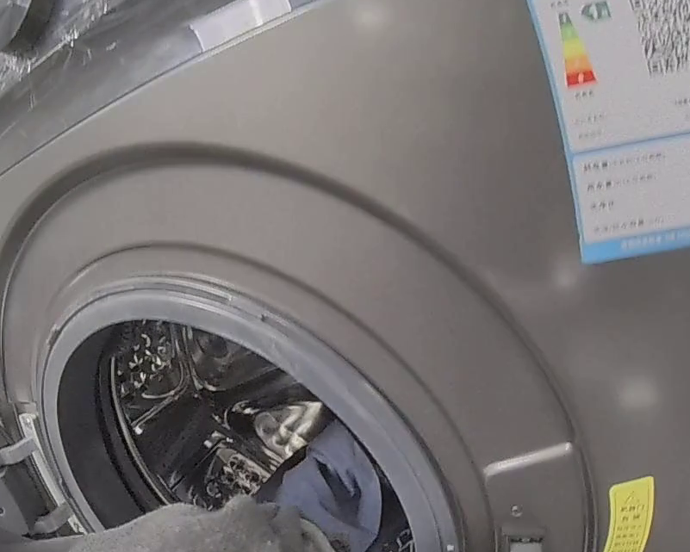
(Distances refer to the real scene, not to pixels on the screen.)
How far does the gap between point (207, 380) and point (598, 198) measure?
59.4 cm

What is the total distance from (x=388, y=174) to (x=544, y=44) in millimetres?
72

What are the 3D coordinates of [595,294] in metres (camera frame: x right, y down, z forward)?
(0.092, 0.007, 0.156)

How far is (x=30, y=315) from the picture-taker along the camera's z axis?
281 mm

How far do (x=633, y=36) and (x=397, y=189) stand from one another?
99 millimetres

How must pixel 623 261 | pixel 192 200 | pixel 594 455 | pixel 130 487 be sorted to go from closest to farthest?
pixel 623 261 < pixel 594 455 < pixel 192 200 < pixel 130 487

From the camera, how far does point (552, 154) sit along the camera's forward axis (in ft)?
0.48

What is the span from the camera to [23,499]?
30.3 centimetres

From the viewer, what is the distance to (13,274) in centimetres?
27.3

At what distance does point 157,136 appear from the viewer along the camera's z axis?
0.19 meters

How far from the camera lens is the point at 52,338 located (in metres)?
0.26

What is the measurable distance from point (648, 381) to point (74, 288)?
1.017 feet

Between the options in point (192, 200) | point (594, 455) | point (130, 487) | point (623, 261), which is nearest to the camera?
point (623, 261)

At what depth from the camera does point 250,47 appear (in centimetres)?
16.6

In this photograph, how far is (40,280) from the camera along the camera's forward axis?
0.870 ft

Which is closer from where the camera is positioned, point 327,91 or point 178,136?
point 327,91

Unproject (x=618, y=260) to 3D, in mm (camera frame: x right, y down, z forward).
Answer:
(98, -6, 150)

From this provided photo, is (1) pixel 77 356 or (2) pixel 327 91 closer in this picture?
(2) pixel 327 91

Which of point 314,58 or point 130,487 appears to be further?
point 130,487

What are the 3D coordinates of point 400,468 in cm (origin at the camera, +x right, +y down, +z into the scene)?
(2.9, 9.1, 20.5)

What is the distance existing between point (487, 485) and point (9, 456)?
14.81 inches

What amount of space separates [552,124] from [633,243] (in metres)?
0.05

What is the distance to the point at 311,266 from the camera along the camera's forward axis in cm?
19.7
